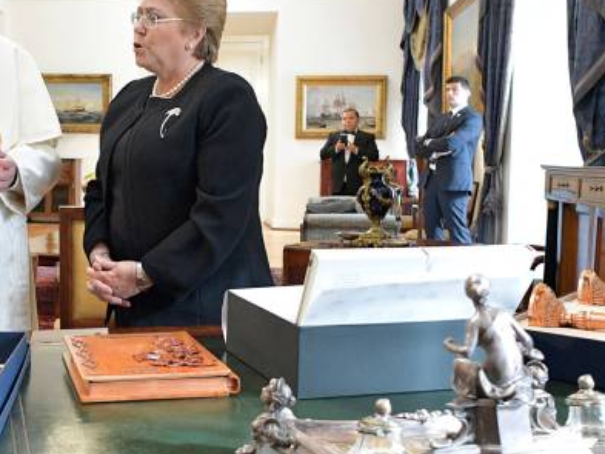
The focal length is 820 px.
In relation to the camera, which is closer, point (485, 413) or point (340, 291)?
point (485, 413)

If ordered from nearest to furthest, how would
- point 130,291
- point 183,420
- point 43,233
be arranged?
point 183,420, point 130,291, point 43,233

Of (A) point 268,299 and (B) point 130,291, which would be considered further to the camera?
(B) point 130,291

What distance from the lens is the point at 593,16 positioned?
203 inches

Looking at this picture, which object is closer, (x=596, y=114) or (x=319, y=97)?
(x=596, y=114)

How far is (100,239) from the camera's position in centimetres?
236

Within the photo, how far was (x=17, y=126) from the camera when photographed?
2.57 meters

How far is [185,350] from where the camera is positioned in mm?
1469

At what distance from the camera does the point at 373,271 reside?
129 centimetres

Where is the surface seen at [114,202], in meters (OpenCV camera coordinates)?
(-0.55, -0.07, 2.36)

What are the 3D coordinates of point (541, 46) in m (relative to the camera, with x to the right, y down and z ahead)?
(2.03, -1.59, 7.64)

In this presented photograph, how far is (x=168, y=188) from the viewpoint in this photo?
223cm

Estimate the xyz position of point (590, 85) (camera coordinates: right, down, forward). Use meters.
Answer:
(1.62, -0.83, 5.13)

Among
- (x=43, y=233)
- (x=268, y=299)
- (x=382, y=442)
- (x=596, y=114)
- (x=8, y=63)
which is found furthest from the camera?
(x=43, y=233)

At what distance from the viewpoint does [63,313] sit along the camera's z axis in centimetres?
363

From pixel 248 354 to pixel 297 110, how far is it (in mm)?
12862

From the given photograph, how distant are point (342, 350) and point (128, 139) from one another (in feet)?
4.06

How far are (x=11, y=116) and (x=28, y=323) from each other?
699mm

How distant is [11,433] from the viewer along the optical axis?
1077mm

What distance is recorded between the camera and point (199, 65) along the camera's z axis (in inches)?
93.9

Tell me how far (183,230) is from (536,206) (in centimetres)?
618

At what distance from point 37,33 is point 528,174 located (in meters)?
9.40

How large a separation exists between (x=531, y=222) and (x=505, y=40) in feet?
5.41
